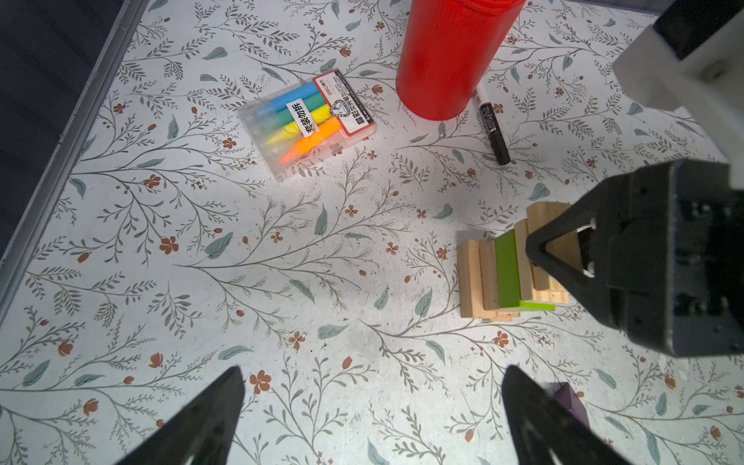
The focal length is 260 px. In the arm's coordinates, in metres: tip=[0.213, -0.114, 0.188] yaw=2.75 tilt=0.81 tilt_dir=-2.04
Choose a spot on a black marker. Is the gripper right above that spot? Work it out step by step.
Black marker: pixel (484, 105)
Spot straight below the gripper: (354, 350)
Offset right in the picture ≈ 0.168 m
Offset up in the picture ≈ 0.284 m
Picture right, in the arm's axes = (cos(yaw), sin(yaw)) = (cos(2.75), sin(2.75)) = (-0.924, 0.382)
Picture up, in the arm's axes = (-sin(yaw), cos(yaw)) = (-0.382, -0.924)
Move = offset right × picture right + offset up × picture up = 0.168 × (-0.924, 0.382) + 0.284 × (-0.382, -0.924) = (-0.264, -0.198) m
Goal = tip + move = (0.213, -0.114) + (-0.264, -0.198) = (-0.051, -0.312) m
Length of the move = √((-0.264)² + (-0.198)²) = 0.330 m
Lined up (within 0.02 m)? 0.330 ≥ 0.02, so no
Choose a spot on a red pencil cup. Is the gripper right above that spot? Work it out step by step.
Red pencil cup: pixel (455, 33)
Spot straight below the gripper: (354, 350)
Offset right in the picture ≈ 0.089 m
Offset up in the picture ≈ 0.272 m
Picture right, in the arm's axes = (cos(yaw), sin(yaw)) = (cos(2.75), sin(2.75)) = (-0.924, 0.382)
Picture up, in the arm's axes = (-sin(yaw), cos(yaw)) = (-0.382, -0.924)
Move = offset right × picture right + offset up × picture up = 0.089 × (-0.924, 0.382) + 0.272 × (-0.382, -0.924) = (-0.186, -0.217) m
Goal = tip + move = (0.213, -0.114) + (-0.186, -0.217) = (0.027, -0.331) m
Length of the move = √((-0.186)² + (-0.217)²) = 0.286 m
Lined up (within 0.02 m)? 0.286 ≥ 0.02, so no
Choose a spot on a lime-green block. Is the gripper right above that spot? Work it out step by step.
Lime-green block: pixel (507, 268)
Spot straight below the gripper: (354, 350)
Offset right in the picture ≈ 0.124 m
Offset up in the picture ≈ 0.063 m
Picture right, in the arm's axes = (cos(yaw), sin(yaw)) = (cos(2.75), sin(2.75)) = (-0.924, 0.382)
Picture up, in the arm's axes = (-sin(yaw), cos(yaw)) = (-0.382, -0.924)
Move = offset right × picture right + offset up × picture up = 0.124 × (-0.924, 0.382) + 0.063 × (-0.382, -0.924) = (-0.139, -0.011) m
Goal = tip + move = (0.213, -0.114) + (-0.139, -0.011) = (0.074, -0.125) m
Length of the move = √((-0.139)² + (-0.011)²) = 0.139 m
Lined up (within 0.02 m)? 0.139 ≥ 0.02, so no
